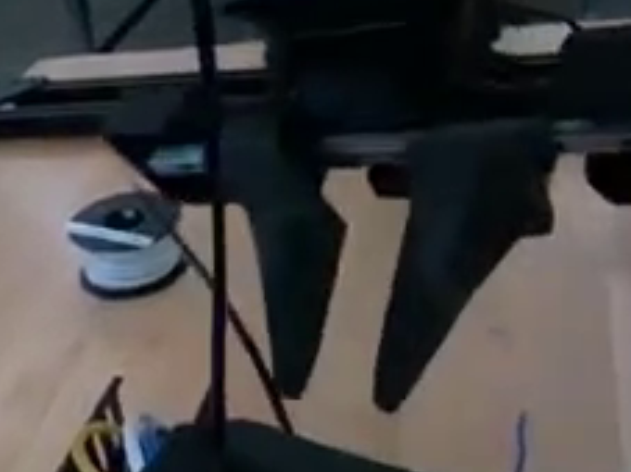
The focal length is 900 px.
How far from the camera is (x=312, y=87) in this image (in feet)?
0.922

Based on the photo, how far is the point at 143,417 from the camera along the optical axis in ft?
1.375

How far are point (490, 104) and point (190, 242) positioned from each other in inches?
12.59

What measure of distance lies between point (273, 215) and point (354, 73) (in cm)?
4.8

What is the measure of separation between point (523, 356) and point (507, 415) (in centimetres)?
4.1

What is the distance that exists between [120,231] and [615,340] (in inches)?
10.24

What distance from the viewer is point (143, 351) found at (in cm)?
46.4

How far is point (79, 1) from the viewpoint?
294.3 cm

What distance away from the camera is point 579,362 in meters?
0.433

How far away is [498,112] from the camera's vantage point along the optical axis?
0.859ft

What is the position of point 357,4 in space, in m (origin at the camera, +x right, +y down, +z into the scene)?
(0.009, -0.061, 0.251)

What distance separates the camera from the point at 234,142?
0.277 meters

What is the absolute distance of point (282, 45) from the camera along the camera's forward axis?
0.904 feet

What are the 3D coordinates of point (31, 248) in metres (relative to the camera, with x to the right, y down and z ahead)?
(-0.185, 0.007, 0.566)

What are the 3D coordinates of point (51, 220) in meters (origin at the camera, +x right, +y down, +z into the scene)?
(-0.179, -0.011, 0.593)

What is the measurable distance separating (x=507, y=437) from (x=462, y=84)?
0.605ft

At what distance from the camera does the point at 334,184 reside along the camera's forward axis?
59.9cm
